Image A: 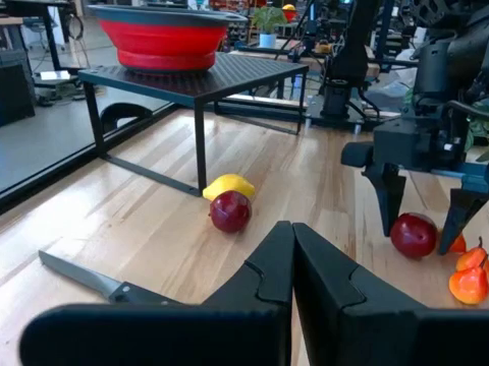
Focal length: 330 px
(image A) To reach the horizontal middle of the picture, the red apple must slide left.
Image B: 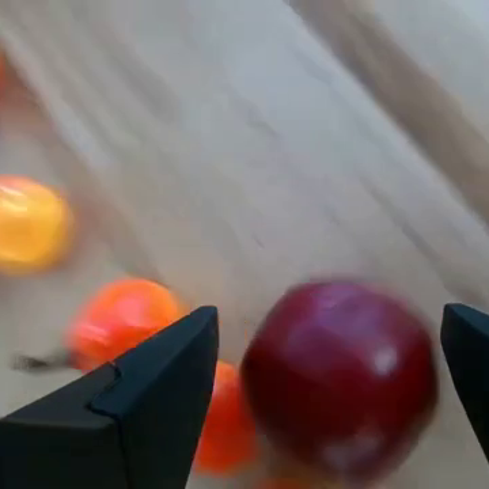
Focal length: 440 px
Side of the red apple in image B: right.
